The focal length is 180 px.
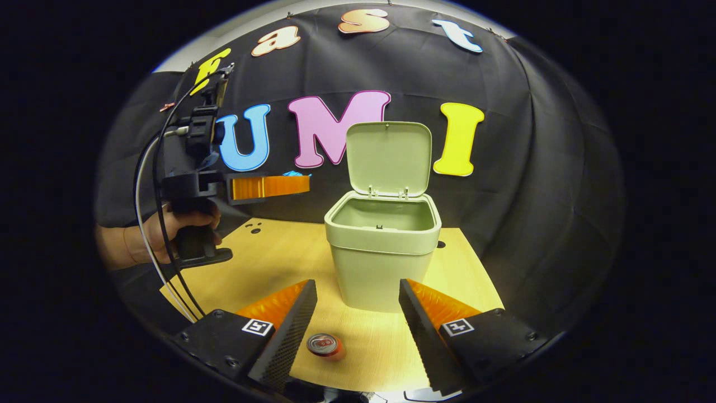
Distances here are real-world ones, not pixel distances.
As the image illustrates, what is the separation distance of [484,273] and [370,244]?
17.23 inches

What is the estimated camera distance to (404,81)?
0.41 m

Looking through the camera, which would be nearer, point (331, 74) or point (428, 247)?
point (428, 247)

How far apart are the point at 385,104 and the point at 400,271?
0.52 metres

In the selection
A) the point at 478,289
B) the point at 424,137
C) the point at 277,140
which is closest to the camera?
the point at 424,137

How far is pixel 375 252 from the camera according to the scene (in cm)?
27.3

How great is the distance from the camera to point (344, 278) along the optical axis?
1.086ft

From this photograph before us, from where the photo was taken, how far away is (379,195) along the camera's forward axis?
0.43 metres

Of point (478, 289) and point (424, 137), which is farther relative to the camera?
point (478, 289)

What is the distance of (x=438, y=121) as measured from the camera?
18.45 inches

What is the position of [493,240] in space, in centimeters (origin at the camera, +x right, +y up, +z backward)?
(65.6, -18.1, -67.3)

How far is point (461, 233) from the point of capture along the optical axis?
65.4 cm

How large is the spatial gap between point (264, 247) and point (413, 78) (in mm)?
898

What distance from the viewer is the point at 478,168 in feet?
1.75

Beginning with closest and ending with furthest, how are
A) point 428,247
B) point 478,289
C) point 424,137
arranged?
point 428,247 → point 424,137 → point 478,289

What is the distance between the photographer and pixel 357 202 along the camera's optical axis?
45.1 cm

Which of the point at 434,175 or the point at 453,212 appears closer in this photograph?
the point at 434,175

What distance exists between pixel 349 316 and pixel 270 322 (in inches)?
14.51

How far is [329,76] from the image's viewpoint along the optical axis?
0.43m

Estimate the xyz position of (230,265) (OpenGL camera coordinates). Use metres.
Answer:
(-0.495, -0.253, -0.529)

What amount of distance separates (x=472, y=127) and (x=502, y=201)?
0.39 meters

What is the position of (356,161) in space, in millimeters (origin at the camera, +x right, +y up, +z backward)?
(-5, 123, -405)

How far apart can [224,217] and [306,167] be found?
650 millimetres
